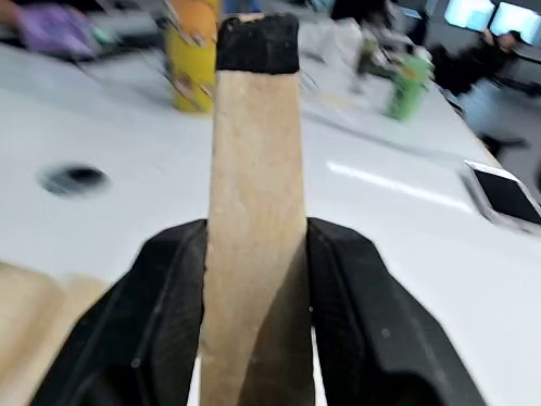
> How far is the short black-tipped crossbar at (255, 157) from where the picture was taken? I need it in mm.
98
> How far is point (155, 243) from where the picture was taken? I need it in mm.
72
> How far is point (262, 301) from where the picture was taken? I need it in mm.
83
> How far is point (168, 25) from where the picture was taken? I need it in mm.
499
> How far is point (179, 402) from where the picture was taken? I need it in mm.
63
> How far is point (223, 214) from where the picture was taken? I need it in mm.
90
